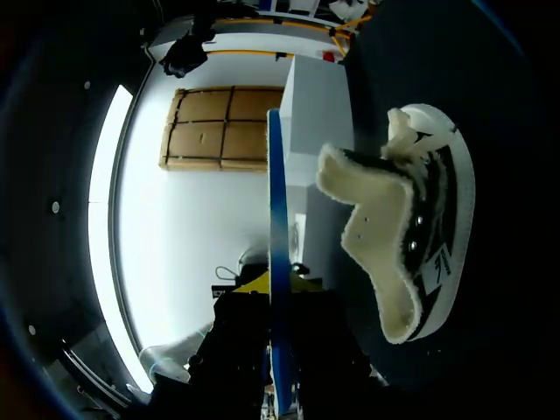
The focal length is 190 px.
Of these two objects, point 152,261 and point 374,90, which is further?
point 152,261

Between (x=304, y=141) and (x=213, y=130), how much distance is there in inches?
51.30

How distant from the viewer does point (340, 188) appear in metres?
0.166

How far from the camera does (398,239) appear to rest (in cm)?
10.6

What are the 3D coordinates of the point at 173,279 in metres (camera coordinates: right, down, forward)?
(-1.002, 0.665, 1.417)

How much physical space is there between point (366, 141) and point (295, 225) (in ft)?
4.106

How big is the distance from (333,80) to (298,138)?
0.655ft

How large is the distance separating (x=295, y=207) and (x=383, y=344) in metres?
1.380

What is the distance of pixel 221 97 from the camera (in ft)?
4.534

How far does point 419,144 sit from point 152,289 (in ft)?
6.772

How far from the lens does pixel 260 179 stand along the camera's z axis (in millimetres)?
1515

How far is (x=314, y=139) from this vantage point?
13.74 inches

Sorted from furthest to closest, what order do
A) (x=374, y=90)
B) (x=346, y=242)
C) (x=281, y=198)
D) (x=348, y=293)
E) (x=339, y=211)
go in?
(x=339, y=211) > (x=348, y=293) > (x=374, y=90) > (x=346, y=242) > (x=281, y=198)

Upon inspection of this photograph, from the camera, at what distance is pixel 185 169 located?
1.427m

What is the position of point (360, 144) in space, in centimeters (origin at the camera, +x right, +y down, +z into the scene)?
(15.9, -12.7, 33.3)

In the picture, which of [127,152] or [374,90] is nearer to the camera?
[374,90]

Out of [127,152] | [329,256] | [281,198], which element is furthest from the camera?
[127,152]

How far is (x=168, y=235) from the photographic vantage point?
4.661ft

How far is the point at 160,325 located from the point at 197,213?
53.76 inches

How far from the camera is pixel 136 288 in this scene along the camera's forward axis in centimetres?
134.6

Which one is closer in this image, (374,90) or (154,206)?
(374,90)

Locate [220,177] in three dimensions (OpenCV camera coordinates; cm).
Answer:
(-51.6, -25.8, 148.2)

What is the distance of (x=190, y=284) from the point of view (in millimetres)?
1438
